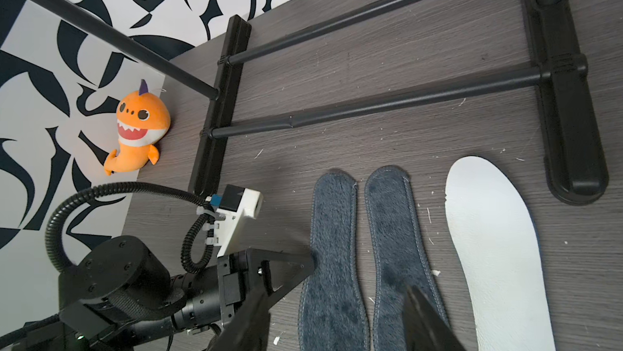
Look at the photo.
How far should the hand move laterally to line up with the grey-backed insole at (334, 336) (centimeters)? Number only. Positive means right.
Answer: -0.8
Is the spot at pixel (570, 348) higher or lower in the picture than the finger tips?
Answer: lower
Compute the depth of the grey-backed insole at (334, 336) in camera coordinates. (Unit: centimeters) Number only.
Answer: 31.8
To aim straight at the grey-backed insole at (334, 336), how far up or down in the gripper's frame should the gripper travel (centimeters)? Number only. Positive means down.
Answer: 24.2
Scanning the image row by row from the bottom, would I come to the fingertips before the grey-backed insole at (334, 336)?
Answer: no
